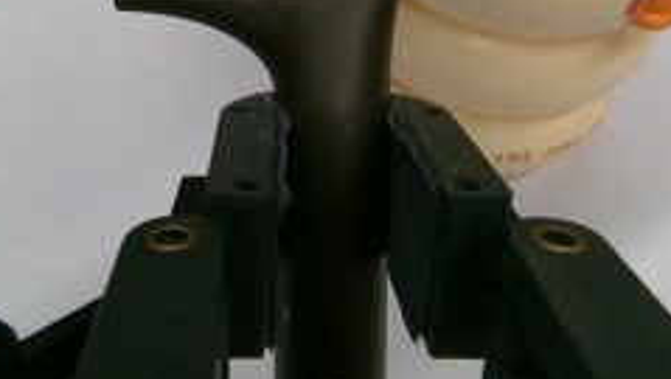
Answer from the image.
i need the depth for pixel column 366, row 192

Around 9.5 cm.

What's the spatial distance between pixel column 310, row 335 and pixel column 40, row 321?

Around 11.9 cm.

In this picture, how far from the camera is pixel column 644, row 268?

Around 20.7 cm.

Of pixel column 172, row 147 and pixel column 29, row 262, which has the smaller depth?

Pixel column 29, row 262.

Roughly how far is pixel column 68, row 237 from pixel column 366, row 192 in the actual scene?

Around 13.4 cm.

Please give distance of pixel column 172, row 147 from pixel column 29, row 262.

Around 6.1 cm.

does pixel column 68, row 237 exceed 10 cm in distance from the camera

Yes.

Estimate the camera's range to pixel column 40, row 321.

Around 17.7 cm.

